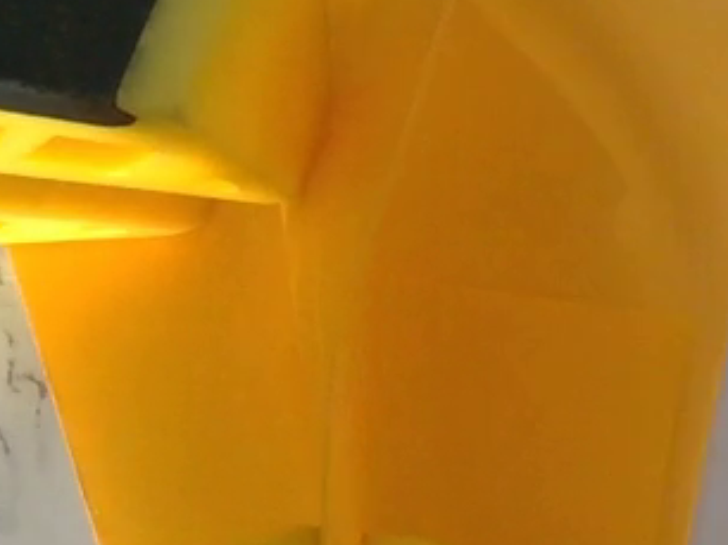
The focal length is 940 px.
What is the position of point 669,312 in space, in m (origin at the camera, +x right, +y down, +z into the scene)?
(0.034, 0.004, 0.104)

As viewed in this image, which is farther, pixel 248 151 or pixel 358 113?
pixel 358 113

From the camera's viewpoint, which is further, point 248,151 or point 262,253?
point 262,253

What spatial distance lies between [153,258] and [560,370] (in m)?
0.052

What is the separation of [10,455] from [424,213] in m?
0.058

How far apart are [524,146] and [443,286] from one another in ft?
0.067

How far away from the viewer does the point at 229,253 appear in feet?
0.385

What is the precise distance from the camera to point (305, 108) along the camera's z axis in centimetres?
9.5

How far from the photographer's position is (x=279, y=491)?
0.349 ft

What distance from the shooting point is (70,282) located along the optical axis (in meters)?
0.119

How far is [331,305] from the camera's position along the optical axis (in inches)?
4.38

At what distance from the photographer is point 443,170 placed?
0.116m

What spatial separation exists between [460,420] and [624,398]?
1.8cm

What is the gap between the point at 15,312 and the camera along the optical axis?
0.396 feet

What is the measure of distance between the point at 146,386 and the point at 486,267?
1.69 inches

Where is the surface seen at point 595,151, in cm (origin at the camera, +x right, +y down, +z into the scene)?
(2.8, -1.5, 11.3)

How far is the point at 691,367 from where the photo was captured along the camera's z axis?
0.102 m

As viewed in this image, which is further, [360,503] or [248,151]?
[360,503]

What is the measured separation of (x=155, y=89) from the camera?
64mm

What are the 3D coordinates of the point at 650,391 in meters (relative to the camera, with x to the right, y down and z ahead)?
(0.031, 0.013, 0.102)

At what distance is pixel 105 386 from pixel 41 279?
1.8cm
